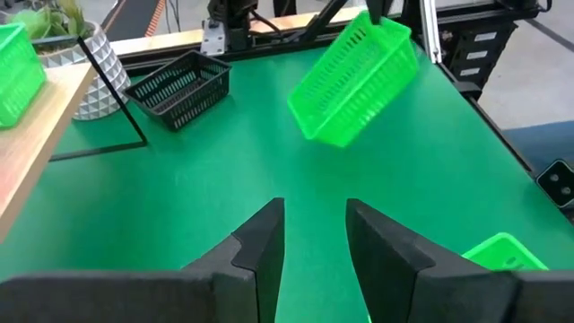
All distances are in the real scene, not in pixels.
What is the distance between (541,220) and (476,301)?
0.387 metres

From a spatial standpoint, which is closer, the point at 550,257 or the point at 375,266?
the point at 375,266

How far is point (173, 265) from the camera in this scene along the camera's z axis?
1.090ft

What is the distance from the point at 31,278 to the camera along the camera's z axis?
36 millimetres

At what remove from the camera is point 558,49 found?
6.359ft

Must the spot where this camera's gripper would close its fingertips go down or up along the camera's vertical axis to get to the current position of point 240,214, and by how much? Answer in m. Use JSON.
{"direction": "down", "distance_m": 0.045}

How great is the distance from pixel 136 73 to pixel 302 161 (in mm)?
424

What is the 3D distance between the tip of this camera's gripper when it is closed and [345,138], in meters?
0.259

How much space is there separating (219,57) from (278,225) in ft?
1.917

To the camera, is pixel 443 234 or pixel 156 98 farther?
pixel 156 98

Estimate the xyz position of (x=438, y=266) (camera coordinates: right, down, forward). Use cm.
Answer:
(3.0, 2.1, 5.8)

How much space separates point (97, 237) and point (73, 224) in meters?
0.047

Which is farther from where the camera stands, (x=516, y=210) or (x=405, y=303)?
(x=516, y=210)

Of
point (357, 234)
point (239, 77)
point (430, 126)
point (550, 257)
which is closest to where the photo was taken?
point (357, 234)

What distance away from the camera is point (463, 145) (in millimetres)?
405

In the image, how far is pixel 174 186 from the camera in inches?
16.01

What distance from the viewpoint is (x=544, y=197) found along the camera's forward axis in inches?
13.51

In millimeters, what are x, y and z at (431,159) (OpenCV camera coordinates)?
(195, -7, 396)

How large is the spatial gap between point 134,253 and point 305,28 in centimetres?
51.9

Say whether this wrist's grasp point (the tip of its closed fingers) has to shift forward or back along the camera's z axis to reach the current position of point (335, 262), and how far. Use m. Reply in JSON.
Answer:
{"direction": "forward", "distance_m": 0.208}

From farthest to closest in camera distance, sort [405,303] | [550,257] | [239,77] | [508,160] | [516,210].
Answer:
[239,77] → [508,160] → [516,210] → [550,257] → [405,303]

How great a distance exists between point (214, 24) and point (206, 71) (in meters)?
0.191

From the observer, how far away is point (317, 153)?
42.2 cm

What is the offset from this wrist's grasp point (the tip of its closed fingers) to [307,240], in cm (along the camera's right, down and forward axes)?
(1.0, 6.9, 22.9)

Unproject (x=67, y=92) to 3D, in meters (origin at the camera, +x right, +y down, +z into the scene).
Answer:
(-0.244, -0.078, 0.316)

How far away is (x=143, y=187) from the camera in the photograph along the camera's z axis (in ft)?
1.347

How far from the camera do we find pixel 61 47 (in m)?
0.431
